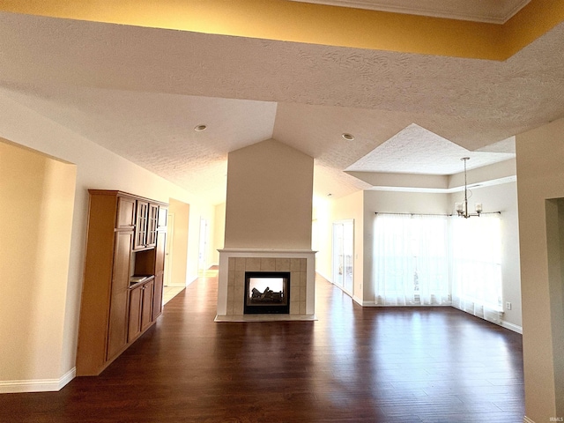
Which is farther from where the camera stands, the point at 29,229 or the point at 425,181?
the point at 425,181

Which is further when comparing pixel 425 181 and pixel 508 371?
pixel 425 181

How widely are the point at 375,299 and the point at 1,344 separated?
5.77 metres

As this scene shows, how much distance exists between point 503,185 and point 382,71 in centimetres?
461

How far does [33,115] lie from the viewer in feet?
7.47

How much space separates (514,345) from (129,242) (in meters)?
5.51

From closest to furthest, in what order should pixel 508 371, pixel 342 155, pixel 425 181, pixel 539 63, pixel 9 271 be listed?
pixel 539 63
pixel 9 271
pixel 508 371
pixel 342 155
pixel 425 181

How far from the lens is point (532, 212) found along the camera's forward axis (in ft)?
7.25

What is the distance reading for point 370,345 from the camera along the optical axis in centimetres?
386

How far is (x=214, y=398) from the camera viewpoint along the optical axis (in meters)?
2.57

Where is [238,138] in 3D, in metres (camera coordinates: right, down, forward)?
(-0.75, -1.25, 4.65)

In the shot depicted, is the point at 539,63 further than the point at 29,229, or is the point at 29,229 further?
the point at 29,229

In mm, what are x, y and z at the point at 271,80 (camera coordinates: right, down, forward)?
(-59, -756, 1564)

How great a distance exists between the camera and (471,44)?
136cm

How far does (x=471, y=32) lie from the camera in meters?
1.37

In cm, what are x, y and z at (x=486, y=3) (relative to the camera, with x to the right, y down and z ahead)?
(99, -102, 132)

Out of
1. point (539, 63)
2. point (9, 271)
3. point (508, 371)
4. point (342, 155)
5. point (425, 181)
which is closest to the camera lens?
point (539, 63)

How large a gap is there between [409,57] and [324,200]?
7.64 meters

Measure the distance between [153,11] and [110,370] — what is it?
11.5 feet

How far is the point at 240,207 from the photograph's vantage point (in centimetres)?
524

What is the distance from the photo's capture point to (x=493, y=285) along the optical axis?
4.84 m

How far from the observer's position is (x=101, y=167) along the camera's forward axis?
3.23m

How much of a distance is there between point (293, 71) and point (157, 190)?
4419mm
